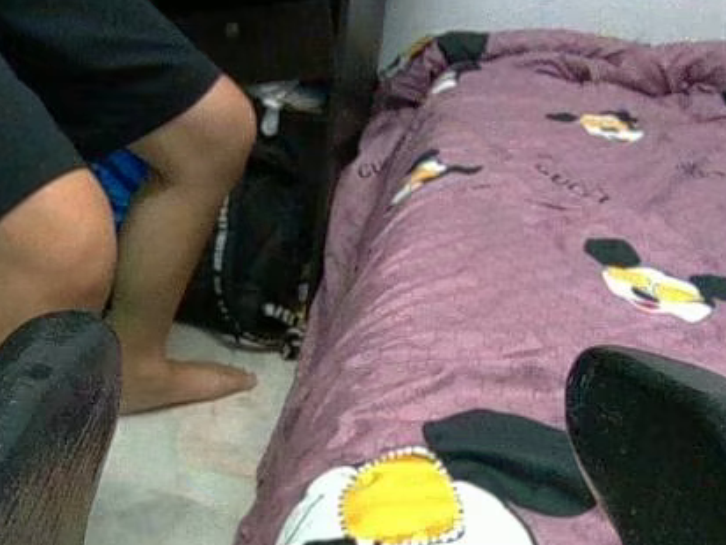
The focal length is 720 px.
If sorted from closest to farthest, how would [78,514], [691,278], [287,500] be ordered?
1. [78,514]
2. [287,500]
3. [691,278]

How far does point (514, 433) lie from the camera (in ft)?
1.427

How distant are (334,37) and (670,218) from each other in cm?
52.6

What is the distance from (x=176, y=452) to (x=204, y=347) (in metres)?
0.259

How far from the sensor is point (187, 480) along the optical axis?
3.041 ft

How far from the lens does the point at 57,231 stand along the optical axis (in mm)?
512

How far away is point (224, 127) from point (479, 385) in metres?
0.481

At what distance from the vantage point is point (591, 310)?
596 mm

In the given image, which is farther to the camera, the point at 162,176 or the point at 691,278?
the point at 162,176

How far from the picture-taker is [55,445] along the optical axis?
71mm

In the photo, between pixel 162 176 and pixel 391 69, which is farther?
pixel 391 69

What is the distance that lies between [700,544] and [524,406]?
402mm

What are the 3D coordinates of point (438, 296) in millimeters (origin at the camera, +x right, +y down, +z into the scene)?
(60, 20, 591)

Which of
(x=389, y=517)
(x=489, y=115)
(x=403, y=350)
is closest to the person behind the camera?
(x=389, y=517)

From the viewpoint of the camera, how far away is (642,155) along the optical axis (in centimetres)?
98.2

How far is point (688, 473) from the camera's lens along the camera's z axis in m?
0.077

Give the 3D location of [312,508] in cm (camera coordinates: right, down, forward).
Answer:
(-3.0, 13.8, 41.0)

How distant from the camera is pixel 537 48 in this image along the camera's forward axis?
51.09 inches

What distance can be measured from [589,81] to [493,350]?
88.6cm

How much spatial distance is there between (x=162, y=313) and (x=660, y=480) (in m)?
0.904

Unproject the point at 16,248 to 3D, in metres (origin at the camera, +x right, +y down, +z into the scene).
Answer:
(-0.252, -0.017, 0.505)

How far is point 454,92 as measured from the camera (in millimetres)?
1180

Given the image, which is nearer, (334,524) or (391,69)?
(334,524)
